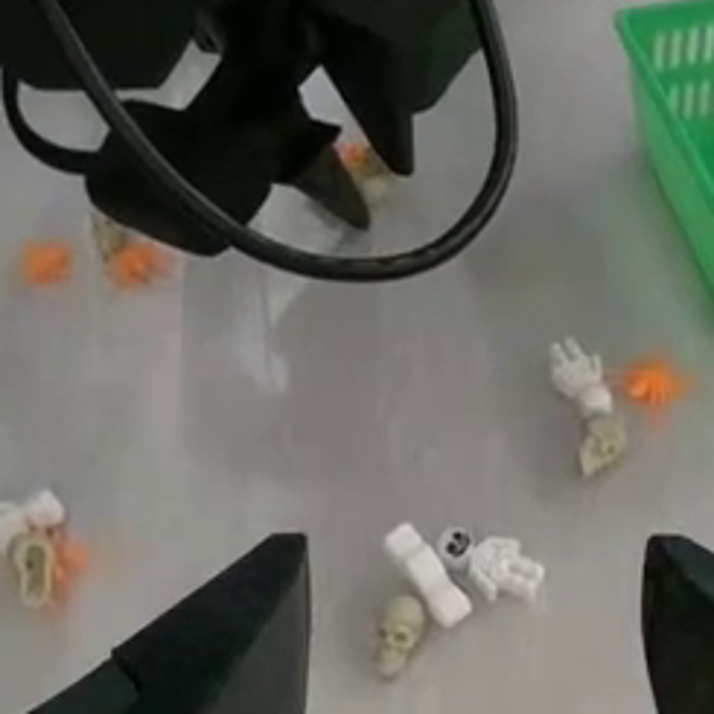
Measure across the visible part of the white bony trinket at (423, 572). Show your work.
True size ≈ 3.5 cm
Edges: (395, 531), (458, 621)
Apparent size = √((458 − 395)² + (621 − 531)²) = 110 px
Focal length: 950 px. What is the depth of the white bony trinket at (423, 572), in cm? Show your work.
Distance = focal length × true size ÷ apparent size = 950 × 3.5 ÷ 110 = 30.2 cm
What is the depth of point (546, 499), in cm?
32.4
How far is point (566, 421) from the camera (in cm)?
34.2
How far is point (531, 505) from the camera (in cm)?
32.4
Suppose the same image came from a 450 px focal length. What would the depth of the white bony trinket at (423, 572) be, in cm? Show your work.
Distance = focal length × true size ÷ apparent size = 450 × 3.5 ÷ 110 = 14.3 cm
